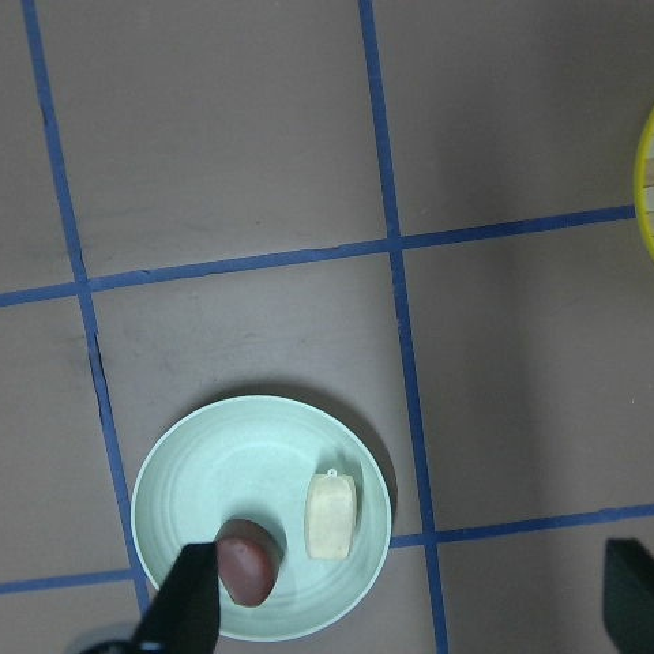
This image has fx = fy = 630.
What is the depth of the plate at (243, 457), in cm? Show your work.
Actual size ≈ 19.7 cm
Edges: (159, 441), (366, 589)
Size in pixels = sqrt((366 - 159)^2 + (589 - 441)^2) = 254 px
Distance from the camera = focal length * actual size / size in pixels = 630 * 19.7 / 254 = 48.9 cm
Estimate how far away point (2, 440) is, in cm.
50.2
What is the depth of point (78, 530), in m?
0.513
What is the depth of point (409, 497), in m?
0.507
